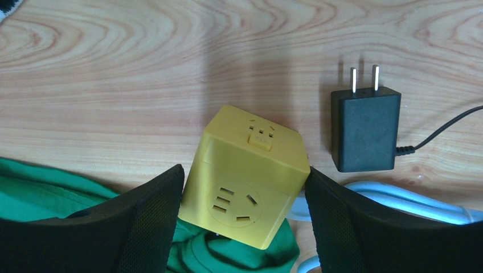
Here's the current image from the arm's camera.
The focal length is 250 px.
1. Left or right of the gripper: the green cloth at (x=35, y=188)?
left
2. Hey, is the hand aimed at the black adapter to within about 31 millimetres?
no
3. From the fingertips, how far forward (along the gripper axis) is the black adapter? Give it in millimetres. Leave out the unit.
17
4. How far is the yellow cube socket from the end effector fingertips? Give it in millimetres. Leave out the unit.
25
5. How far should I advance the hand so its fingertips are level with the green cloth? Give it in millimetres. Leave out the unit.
18
